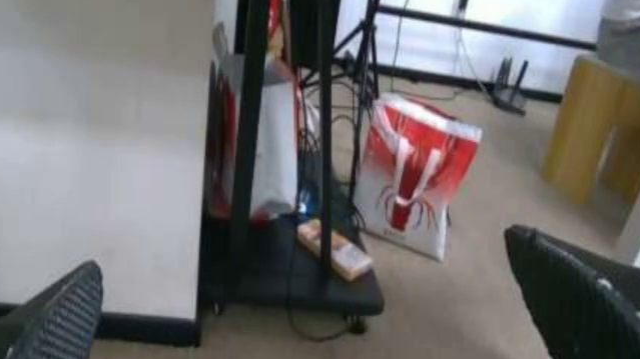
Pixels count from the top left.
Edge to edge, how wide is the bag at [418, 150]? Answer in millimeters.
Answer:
263 mm
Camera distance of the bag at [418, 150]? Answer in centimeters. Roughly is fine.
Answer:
135 cm
